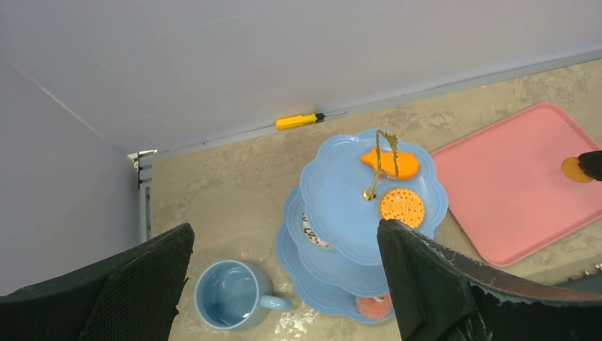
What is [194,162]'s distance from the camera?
0.608 meters

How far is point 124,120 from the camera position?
54.9cm

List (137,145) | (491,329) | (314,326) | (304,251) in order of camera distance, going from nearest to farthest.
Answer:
(491,329) → (304,251) → (314,326) → (137,145)

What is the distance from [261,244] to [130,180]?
1.016 ft

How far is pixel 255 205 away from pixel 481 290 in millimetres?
508

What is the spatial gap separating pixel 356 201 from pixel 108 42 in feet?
1.280

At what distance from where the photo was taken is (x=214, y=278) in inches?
17.99

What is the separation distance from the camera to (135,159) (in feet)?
2.120

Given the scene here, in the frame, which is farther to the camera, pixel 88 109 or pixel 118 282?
pixel 88 109

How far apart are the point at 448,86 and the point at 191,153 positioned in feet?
1.793

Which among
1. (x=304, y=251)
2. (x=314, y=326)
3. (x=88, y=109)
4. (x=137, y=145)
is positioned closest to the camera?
(x=304, y=251)

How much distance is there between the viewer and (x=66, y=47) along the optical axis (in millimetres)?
413

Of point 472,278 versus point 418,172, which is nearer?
point 472,278

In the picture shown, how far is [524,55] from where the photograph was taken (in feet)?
2.034

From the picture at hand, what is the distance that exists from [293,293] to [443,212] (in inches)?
11.17

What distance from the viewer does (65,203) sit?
1.462ft

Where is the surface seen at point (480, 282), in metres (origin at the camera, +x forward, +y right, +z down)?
(0.073, 0.043, 0.027)

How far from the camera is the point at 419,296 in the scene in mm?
107

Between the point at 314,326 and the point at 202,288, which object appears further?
the point at 314,326

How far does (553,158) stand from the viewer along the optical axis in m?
0.549

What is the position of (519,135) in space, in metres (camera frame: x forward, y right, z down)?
(0.573, 0.413, -0.067)

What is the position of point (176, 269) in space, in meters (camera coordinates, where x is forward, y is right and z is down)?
(0.128, -0.052, 0.041)

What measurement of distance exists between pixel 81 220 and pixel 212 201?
7.84 inches
